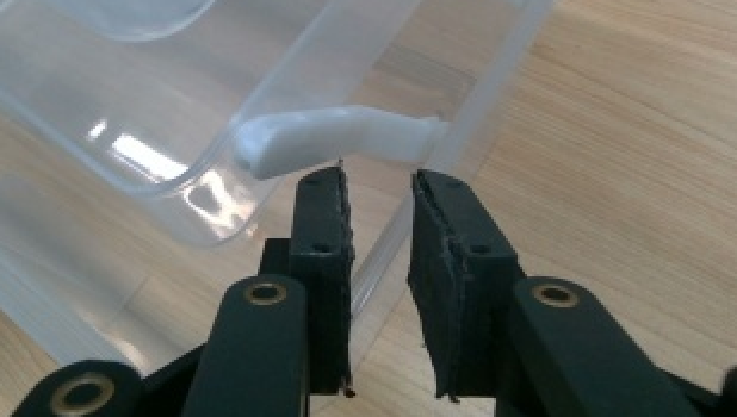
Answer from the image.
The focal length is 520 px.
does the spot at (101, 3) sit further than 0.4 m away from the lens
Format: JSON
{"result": false}
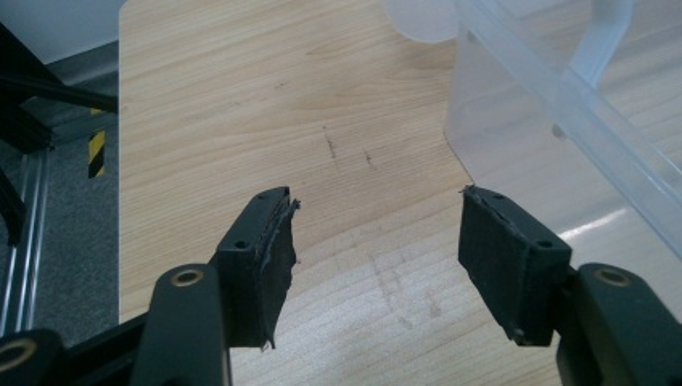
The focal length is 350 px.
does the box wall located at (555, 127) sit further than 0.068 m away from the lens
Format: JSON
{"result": true}
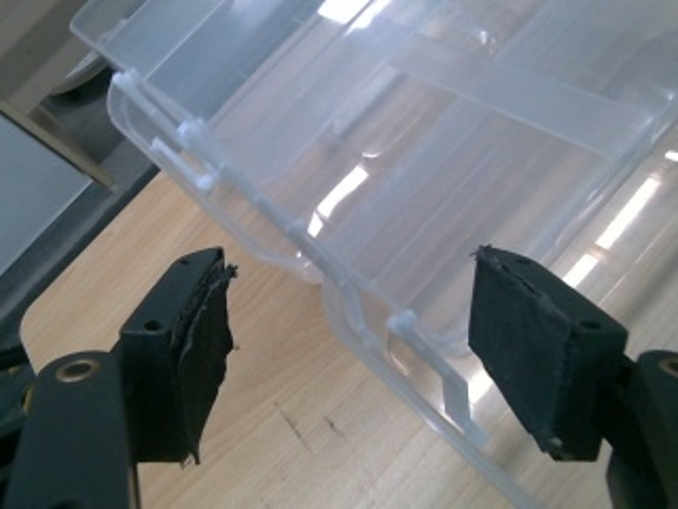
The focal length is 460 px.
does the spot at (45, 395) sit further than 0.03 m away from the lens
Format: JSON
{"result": true}
